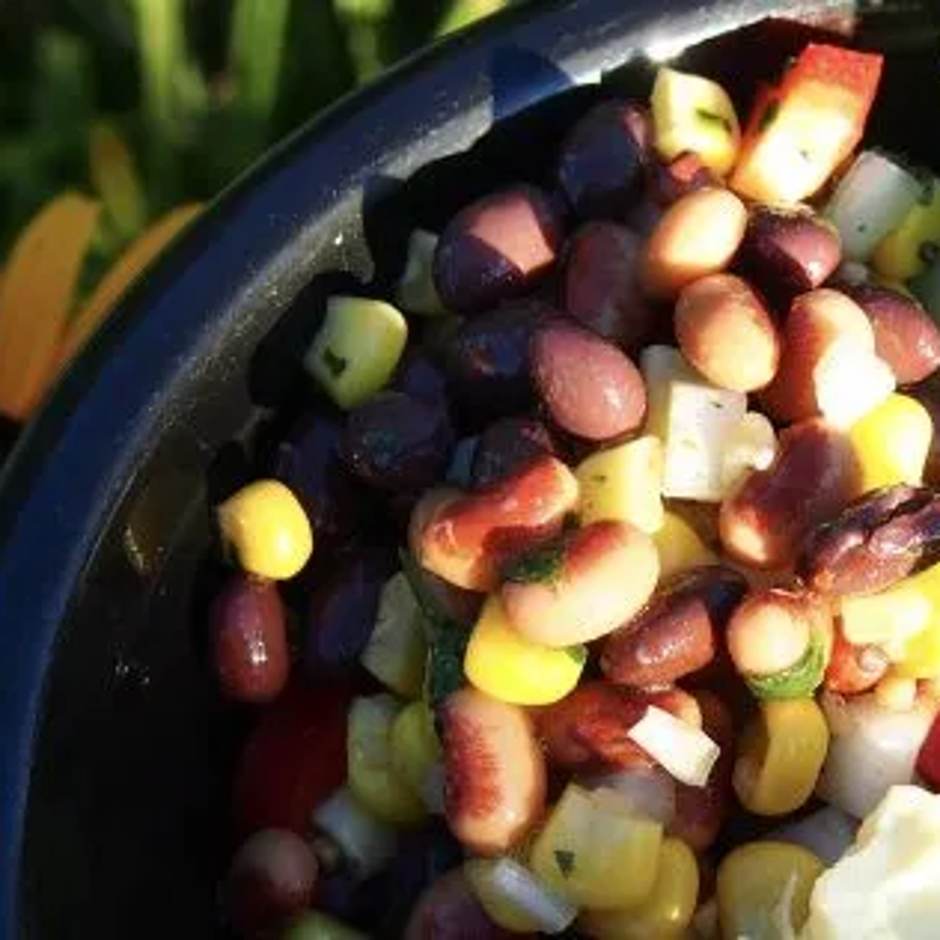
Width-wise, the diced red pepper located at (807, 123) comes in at 0.3 in.
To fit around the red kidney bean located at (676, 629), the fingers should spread 0.3 in.
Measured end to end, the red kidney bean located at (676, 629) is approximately 0.5 in.
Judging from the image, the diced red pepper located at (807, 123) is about 0.6 in long.
